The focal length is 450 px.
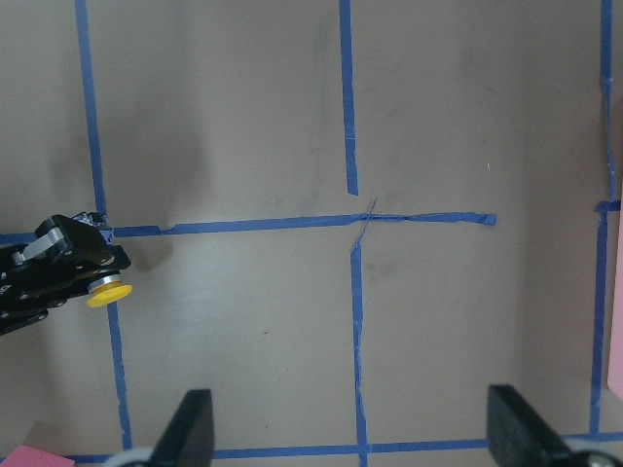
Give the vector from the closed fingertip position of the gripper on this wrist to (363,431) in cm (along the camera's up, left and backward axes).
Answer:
(-14.1, -3.9, -29.8)

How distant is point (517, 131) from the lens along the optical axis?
0.42 meters

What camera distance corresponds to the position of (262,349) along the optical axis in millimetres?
449

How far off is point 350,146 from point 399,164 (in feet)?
0.16

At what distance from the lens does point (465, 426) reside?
45.5 cm

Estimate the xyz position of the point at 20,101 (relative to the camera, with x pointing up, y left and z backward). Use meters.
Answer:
(0.125, 0.274, -0.422)

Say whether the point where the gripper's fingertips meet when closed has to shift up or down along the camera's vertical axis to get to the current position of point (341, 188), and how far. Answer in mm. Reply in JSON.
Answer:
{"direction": "up", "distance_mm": 102}

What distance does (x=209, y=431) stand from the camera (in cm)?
14.2

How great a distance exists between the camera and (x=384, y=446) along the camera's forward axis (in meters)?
0.46

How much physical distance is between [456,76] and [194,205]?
10.66 inches

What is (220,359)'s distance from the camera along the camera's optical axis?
0.45 metres

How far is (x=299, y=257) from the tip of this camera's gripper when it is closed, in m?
0.28

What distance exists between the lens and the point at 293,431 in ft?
1.51

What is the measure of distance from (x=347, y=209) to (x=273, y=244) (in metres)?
0.08

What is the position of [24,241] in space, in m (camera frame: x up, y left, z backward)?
(-0.006, 0.281, -0.439)

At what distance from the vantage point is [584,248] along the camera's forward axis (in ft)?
1.41

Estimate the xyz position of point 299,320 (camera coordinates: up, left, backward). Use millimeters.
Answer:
(-84, 13, -444)

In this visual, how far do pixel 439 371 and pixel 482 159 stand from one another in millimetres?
210

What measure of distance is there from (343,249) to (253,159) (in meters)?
0.12

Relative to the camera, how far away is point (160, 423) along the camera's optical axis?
46.1 centimetres

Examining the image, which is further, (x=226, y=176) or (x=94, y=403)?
(x=94, y=403)

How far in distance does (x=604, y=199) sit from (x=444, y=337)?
199 mm

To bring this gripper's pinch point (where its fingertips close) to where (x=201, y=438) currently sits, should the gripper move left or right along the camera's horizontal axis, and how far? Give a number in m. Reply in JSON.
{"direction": "left", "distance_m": 0.045}

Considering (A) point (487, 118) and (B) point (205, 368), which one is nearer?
(A) point (487, 118)
